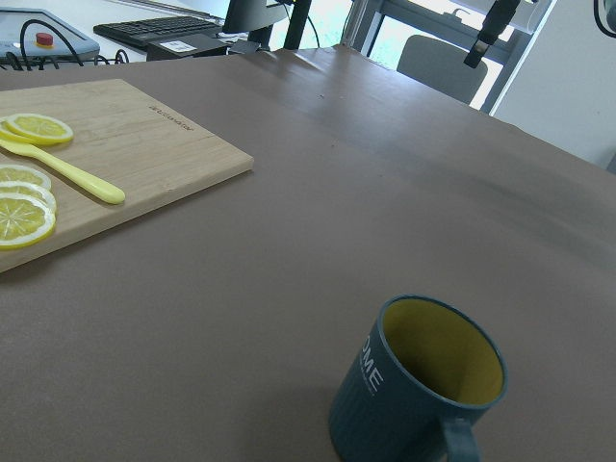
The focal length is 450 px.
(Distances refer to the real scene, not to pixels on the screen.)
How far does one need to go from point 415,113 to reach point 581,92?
155.5cm

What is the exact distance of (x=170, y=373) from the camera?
29.9 cm

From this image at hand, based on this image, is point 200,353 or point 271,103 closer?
point 200,353

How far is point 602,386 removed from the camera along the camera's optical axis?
440 millimetres

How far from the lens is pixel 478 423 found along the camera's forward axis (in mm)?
352

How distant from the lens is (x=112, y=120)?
0.52 m

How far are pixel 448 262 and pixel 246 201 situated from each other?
0.824 feet

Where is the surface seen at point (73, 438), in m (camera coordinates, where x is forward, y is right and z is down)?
(0.247, -0.130, 0.113)

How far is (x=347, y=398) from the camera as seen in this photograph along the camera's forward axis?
280 mm

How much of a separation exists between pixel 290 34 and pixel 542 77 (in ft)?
5.25

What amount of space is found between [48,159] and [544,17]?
242.9 centimetres

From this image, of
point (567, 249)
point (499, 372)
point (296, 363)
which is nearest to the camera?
point (499, 372)

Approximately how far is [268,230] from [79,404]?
0.25 meters

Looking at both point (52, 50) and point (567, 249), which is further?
point (52, 50)

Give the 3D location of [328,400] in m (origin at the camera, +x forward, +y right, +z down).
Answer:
(0.323, 0.015, 0.121)

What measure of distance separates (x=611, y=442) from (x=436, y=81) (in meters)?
2.18

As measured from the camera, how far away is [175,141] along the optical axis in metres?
0.53

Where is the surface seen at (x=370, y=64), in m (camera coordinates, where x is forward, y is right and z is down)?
(1.348, 0.185, -0.511)

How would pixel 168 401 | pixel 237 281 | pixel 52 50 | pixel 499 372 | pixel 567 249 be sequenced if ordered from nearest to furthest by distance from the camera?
pixel 499 372 < pixel 168 401 < pixel 237 281 < pixel 567 249 < pixel 52 50

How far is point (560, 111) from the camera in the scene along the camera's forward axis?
2.20m

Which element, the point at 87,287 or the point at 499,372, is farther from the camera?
the point at 87,287

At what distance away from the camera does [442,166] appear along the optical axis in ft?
2.68

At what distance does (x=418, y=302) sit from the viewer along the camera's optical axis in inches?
11.54
